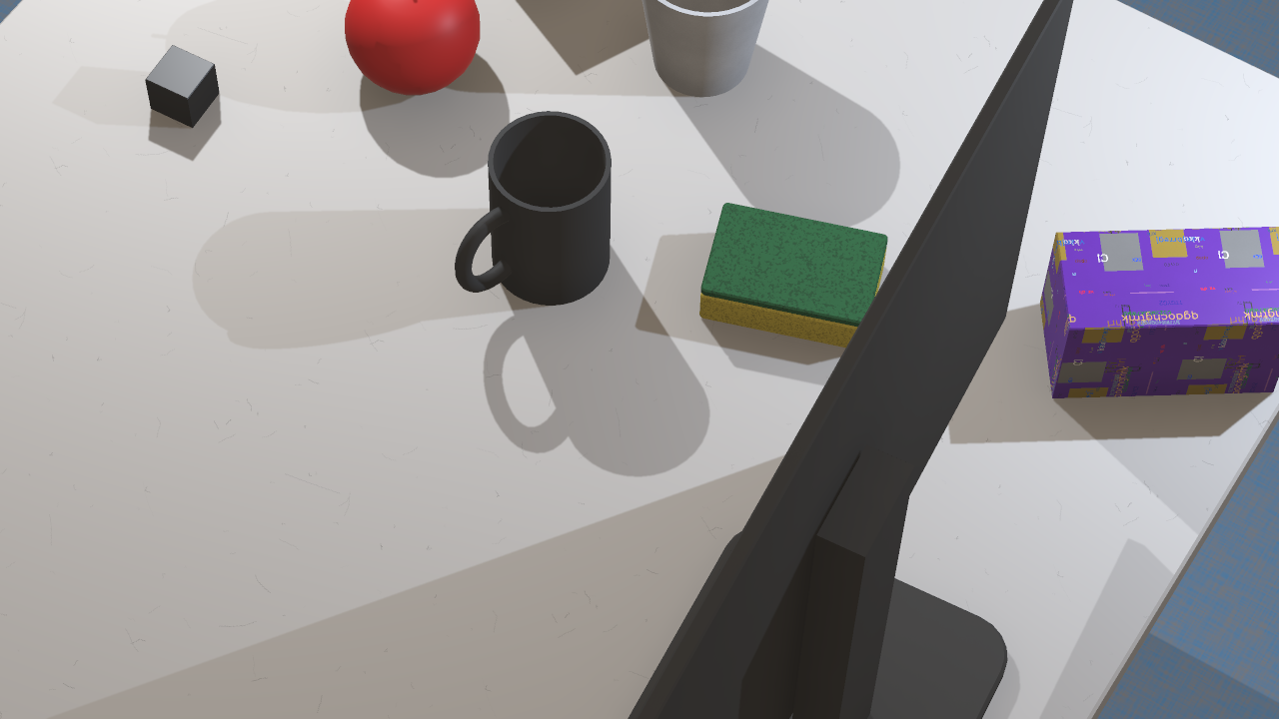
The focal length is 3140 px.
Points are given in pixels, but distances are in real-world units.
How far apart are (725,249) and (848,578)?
403 millimetres

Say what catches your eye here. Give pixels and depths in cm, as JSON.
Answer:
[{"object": "sponge", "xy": [791, 275], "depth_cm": 182.8}, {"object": "box", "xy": [1162, 312], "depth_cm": 176.6}]

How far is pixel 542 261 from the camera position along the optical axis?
181.2 centimetres

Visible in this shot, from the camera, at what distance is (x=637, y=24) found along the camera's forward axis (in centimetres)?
196.3

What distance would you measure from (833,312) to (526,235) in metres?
0.184

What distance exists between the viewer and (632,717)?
1702 millimetres

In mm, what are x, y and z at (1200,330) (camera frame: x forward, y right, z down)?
(1766, 315, -17)

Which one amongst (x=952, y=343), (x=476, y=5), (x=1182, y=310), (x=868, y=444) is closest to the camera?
(x=868, y=444)

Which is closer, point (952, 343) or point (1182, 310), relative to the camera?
point (952, 343)

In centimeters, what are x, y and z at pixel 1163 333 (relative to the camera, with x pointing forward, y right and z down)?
(176.7, 29.5, -1.5)

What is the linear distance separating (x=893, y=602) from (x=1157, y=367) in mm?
211

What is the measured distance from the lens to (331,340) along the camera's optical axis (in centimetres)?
183.7

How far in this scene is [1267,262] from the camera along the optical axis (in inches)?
70.29

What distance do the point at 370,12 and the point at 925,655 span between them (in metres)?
0.512

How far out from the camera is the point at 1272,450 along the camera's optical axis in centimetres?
276.3

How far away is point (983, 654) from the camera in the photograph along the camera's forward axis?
1.725 meters

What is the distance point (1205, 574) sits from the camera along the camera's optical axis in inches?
106.20

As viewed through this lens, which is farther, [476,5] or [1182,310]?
[476,5]
